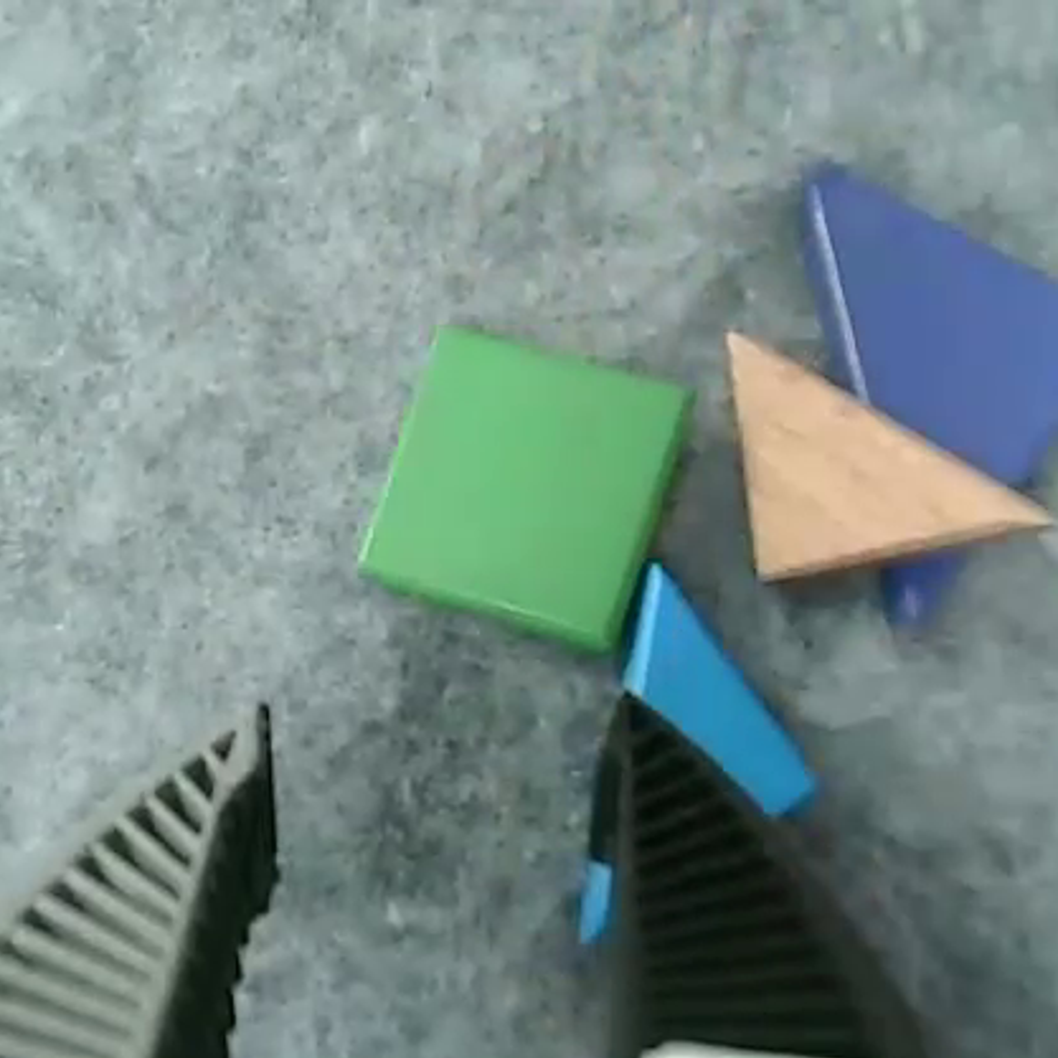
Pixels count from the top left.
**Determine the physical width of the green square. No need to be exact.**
About 3 centimeters.

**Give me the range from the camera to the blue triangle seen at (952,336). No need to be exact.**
About 14 centimeters.

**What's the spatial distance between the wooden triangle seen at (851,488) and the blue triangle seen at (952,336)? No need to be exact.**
About 3 centimeters.

